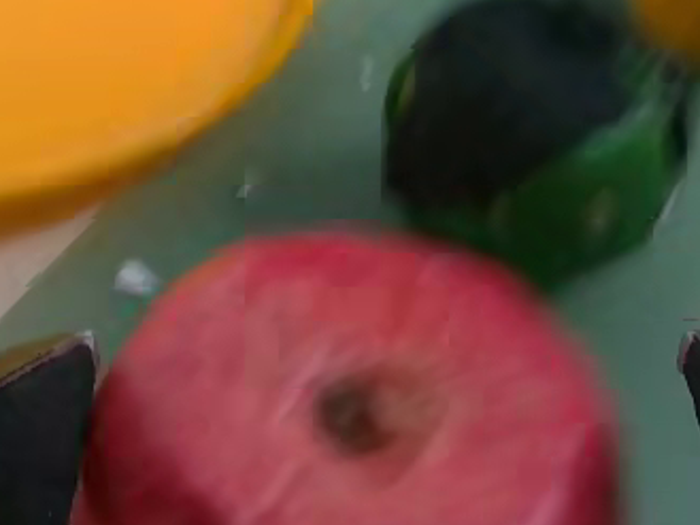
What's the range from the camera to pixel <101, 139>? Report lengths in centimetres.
around 20.8 centimetres
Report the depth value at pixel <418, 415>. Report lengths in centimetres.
around 9.0 centimetres
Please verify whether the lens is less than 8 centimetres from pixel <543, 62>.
no
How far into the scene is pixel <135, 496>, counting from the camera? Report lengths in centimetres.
around 8.8 centimetres
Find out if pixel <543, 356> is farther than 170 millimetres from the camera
no
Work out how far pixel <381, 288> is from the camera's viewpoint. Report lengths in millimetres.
around 105 millimetres
